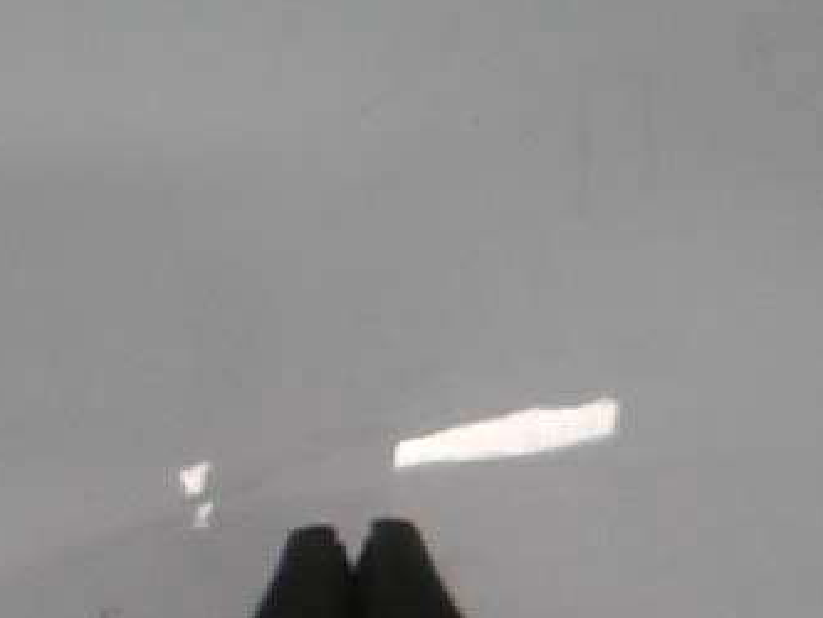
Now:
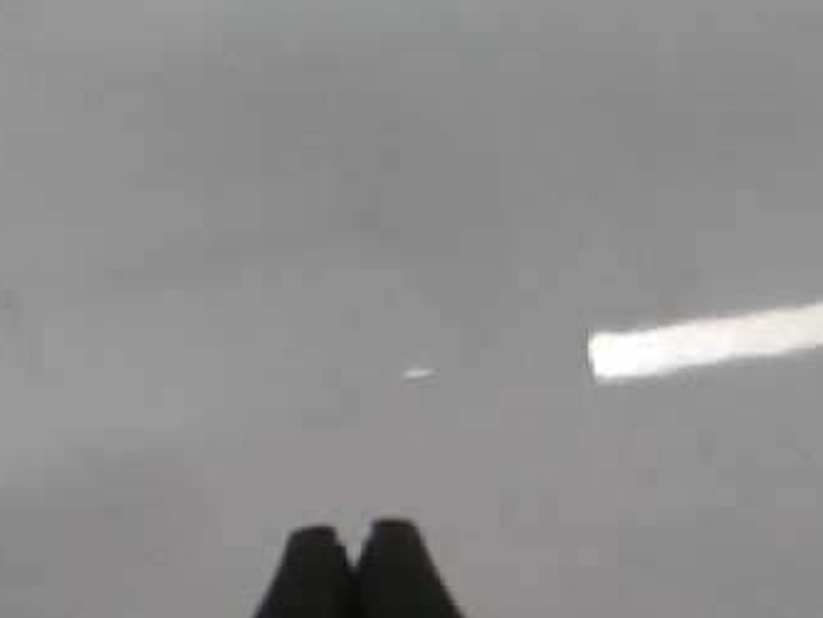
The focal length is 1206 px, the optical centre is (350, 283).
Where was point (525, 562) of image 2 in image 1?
[166, 270]
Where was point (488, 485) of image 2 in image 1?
[123, 172]
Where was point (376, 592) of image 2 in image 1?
on the gripper
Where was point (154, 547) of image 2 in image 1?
out of view
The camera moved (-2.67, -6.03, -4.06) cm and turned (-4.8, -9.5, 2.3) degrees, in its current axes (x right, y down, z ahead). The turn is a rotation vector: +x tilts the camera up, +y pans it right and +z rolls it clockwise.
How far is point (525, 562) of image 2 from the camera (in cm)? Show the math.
Same point in image 1: (166, 270)
Lens distortion: small
Corrected for the turn = (166, 270) rotated by (4.8, 9.5, -2.3) degrees = (365, 173)
Parallax in y = 173 - 562 = -389 px
Pixels from centre = 173 - 283 = -110 px
Depth = (focal length × move down - pixels from centre × move ahead) / parallax = (1206 × (-6.03) - (-110) × (-4.06)) / (-389) = (-7272.18 - 446.6) / (-389) = -7718.78 / (-389) = 19.8 cm
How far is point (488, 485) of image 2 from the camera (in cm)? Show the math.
Same point in image 1: (123, 172)
Lens distortion: small
Corrected for the turn = (123, 172) rotated by (4.8, 9.5, -2.3) degrees = (318, 77)
Parallax in y = 77 - 485 = -408 px
Pixels from centre = 77 - 283 = -206 px
Depth = (focal length × move down - pixels from centre × move ahead) / parallax = (1206 × (-6.03) - (-206) × (-4.06)) / (-408) = (-7272.18 - 836.36) / (-408) = -8108.54 / (-408) = 19.9 cm
